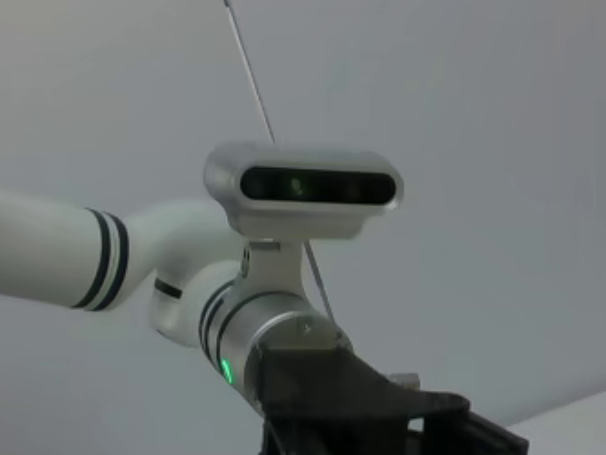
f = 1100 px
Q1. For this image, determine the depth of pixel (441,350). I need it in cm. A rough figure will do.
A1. 94 cm

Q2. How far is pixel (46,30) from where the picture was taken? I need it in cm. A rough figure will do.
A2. 88 cm

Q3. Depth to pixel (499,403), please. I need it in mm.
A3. 945 mm

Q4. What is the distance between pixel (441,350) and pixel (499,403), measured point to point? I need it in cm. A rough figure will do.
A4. 7 cm

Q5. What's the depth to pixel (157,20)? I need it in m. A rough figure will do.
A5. 0.89 m

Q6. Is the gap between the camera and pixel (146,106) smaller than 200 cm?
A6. yes

